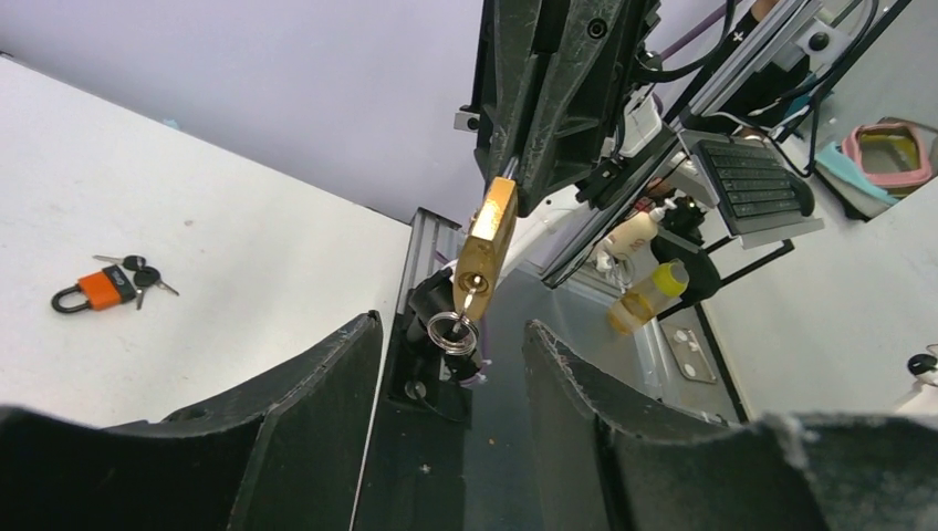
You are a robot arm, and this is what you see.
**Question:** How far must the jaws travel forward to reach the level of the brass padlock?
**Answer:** 0.008 metres

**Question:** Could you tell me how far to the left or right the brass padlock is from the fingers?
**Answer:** right by 0.010 metres

